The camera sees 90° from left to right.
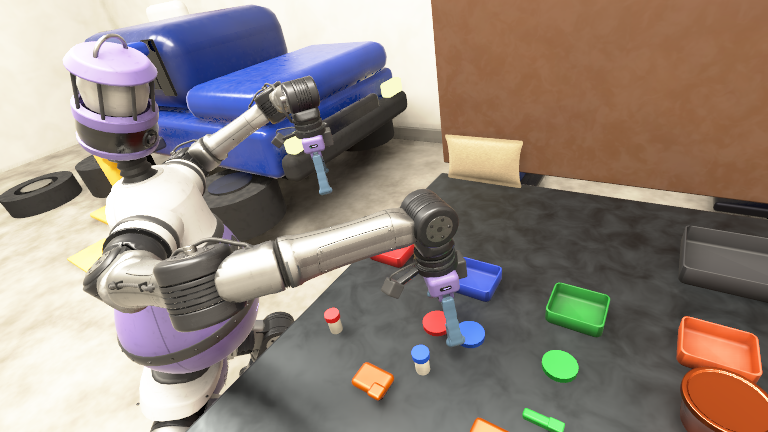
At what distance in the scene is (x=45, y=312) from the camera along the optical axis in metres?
2.299

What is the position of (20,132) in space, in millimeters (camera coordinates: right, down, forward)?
(-4665, -1072, 4929)

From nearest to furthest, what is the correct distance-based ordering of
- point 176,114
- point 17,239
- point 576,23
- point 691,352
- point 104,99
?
1. point 691,352
2. point 104,99
3. point 576,23
4. point 176,114
5. point 17,239

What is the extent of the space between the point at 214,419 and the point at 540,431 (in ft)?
1.645

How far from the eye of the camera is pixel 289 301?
2.044 metres

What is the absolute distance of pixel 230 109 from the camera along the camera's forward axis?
6.899 ft

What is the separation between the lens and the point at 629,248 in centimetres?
80.0

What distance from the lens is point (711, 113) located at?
0.786m

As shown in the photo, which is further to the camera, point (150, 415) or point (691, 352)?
point (150, 415)

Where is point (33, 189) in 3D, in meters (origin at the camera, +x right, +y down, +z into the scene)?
(-3.294, -0.249, 3.609)

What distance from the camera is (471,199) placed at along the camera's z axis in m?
1.053

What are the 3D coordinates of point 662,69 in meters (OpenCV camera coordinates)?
(0.574, -0.302, 0.792)

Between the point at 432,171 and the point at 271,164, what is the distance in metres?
1.353

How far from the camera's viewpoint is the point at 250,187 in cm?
234.1

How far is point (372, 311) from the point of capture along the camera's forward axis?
30.17 inches

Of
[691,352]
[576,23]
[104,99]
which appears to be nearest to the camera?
[691,352]

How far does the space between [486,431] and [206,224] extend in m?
0.767

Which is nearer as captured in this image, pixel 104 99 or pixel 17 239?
pixel 104 99

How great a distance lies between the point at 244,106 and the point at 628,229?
184.1 centimetres

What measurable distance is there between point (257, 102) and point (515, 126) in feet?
2.358

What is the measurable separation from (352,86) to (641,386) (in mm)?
2356

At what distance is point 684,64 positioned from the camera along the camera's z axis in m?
0.769

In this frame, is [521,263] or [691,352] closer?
[691,352]
